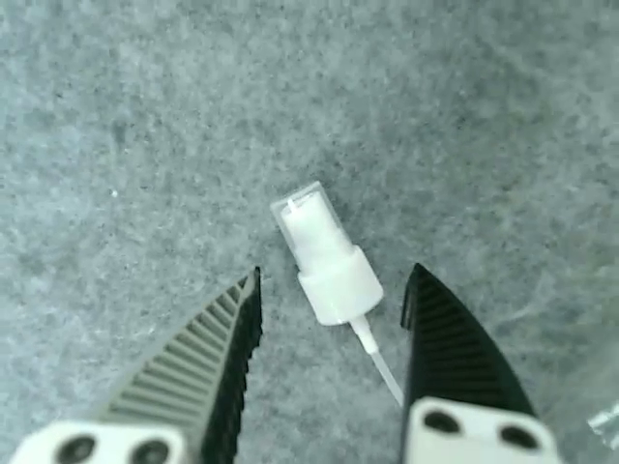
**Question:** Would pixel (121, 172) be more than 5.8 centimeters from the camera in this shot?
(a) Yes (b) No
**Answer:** a

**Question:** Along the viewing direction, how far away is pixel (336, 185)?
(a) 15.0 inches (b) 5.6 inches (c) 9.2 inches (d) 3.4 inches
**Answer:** b

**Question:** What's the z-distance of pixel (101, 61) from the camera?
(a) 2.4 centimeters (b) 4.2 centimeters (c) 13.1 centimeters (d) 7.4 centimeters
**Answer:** c

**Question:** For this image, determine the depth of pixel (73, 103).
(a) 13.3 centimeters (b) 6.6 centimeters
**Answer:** a

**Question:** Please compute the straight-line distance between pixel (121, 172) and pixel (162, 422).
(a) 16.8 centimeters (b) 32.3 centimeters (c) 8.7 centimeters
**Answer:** c

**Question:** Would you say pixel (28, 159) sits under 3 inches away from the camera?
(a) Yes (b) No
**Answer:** b

